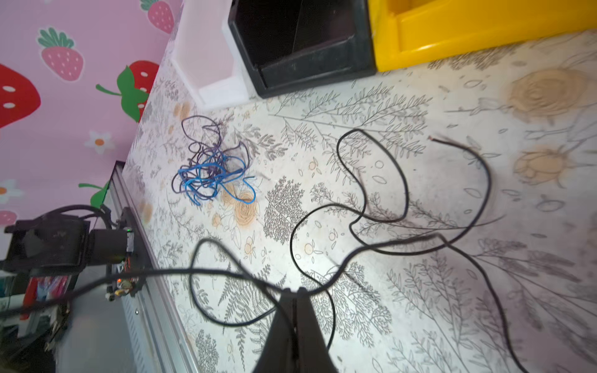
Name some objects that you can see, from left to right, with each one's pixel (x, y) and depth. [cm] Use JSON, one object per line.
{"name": "white plastic bin", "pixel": [205, 56], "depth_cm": 28.5}
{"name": "black plastic bin", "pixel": [285, 46], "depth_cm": 23.2}
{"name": "yellow plastic bin", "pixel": [405, 33], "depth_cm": 12.8}

